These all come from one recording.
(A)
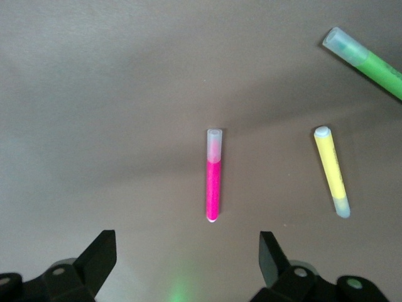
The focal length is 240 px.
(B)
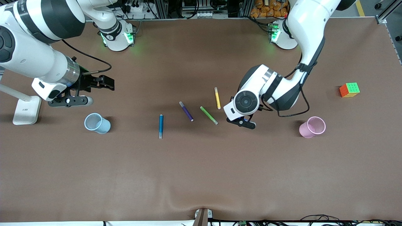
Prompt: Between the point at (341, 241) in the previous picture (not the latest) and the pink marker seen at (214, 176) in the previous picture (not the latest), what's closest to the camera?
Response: pink marker seen at (214, 176) in the previous picture (not the latest)

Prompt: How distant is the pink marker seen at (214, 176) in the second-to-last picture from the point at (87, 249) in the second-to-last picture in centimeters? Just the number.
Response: 17.0

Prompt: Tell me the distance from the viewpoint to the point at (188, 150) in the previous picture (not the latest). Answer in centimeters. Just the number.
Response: 27.3

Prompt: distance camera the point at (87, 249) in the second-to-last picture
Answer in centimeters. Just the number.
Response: 12.5

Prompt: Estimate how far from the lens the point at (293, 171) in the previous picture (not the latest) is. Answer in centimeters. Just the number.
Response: 27.8

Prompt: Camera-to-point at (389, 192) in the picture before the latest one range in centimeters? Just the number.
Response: 28.4

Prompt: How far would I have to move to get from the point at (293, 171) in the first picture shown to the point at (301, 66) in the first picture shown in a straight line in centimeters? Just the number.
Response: 11.8

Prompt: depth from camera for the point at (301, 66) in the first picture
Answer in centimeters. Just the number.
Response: 21.4

